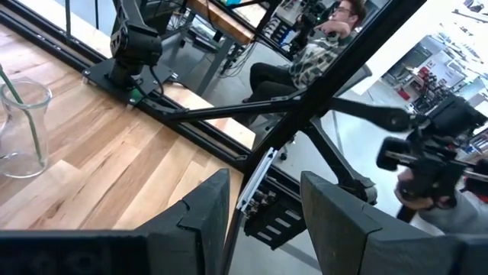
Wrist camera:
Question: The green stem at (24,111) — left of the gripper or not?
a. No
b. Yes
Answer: b

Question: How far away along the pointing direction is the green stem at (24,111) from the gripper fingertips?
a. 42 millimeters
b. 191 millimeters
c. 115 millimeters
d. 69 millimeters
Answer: b

